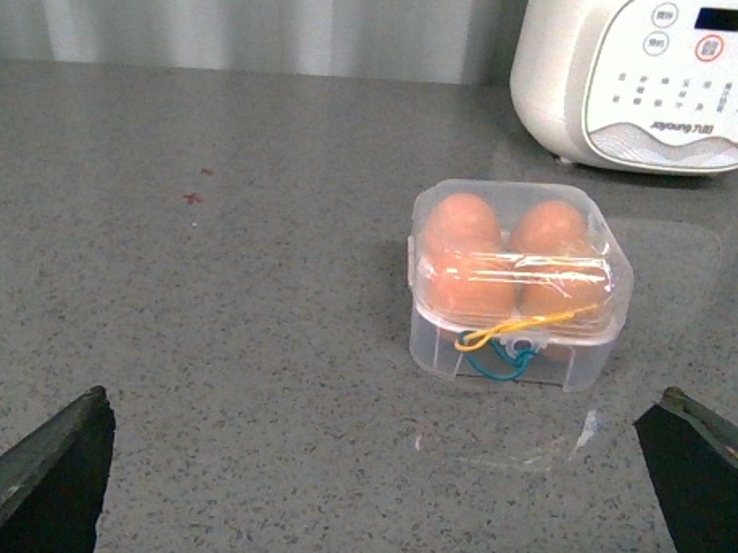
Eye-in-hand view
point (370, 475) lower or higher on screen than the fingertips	lower
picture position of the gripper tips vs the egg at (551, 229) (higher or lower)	lower
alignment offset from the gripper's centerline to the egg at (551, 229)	right 11.2 centimetres, then down 7.6 centimetres
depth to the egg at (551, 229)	33.3 centimetres
